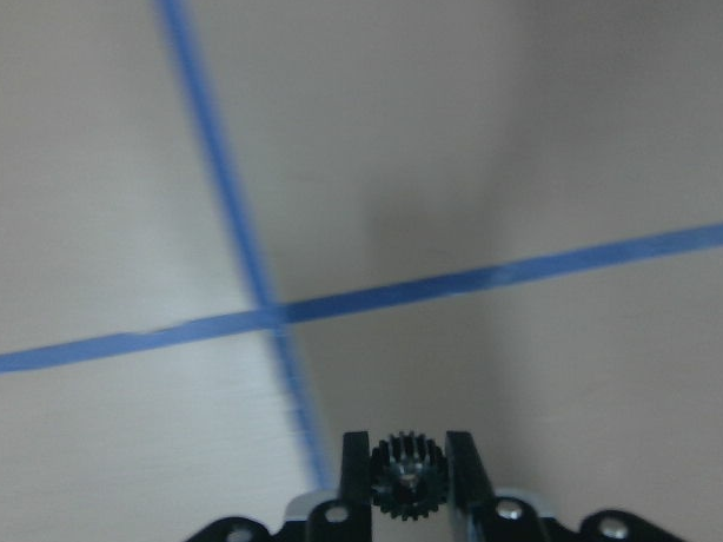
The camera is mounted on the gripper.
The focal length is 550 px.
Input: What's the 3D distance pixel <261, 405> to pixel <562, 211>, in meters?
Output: 0.177 m.
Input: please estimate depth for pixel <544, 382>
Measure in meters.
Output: 0.270 m.
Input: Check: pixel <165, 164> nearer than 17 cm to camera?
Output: No.
